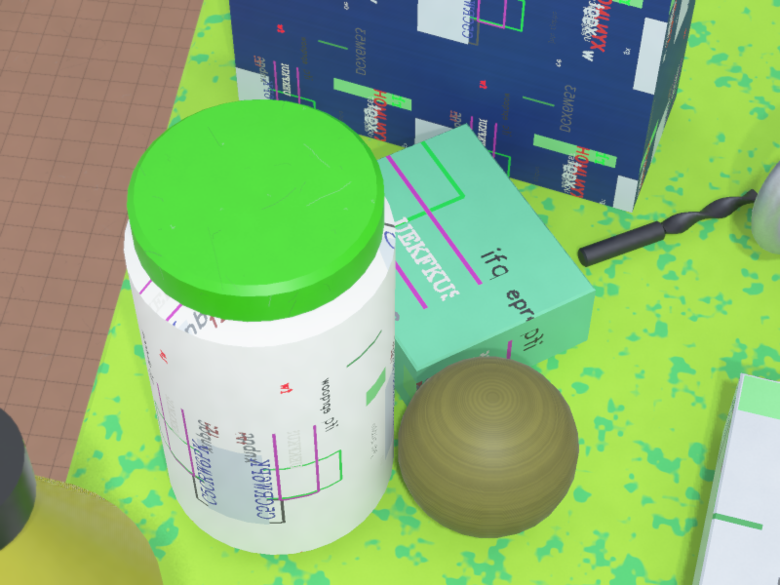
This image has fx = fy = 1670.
> Quick one: depth of the jar at x=267, y=320? Answer in a sentence.
The distance from the camera to the jar at x=267, y=320 comes out to 43.1 cm.
> Quick one: depth of the box at x=474, y=264? Answer in a sentence.
The distance from the camera to the box at x=474, y=264 comes out to 56.4 cm.
> Quick one: depth of the ball at x=487, y=447? Answer in a sentence.
The distance from the camera to the ball at x=487, y=447 comes out to 49.6 cm.
> Quick one: depth of the surface at x=570, y=136? Answer in a sentence.
The distance from the camera to the surface at x=570, y=136 comes out to 59.7 cm.
> Quick one: depth of the surface at x=30, y=380? Answer in a sentence.
The distance from the camera to the surface at x=30, y=380 comes out to 150.6 cm.
